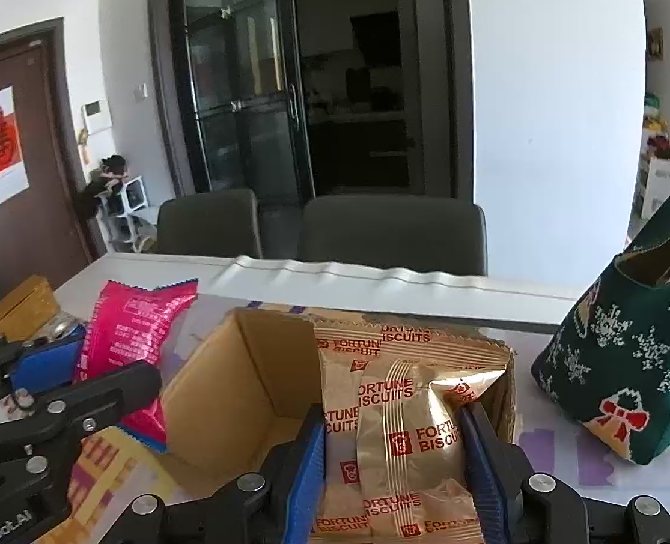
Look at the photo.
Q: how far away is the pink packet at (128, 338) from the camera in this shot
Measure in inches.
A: approximately 5.5 in
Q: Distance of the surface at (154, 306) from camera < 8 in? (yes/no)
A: yes
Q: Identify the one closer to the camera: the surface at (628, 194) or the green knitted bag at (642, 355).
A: the green knitted bag at (642, 355)
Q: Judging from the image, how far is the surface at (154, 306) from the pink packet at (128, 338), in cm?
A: approximately 1.9 cm
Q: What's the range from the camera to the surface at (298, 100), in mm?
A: approximately 1494 mm
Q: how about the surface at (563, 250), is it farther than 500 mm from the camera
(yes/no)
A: yes
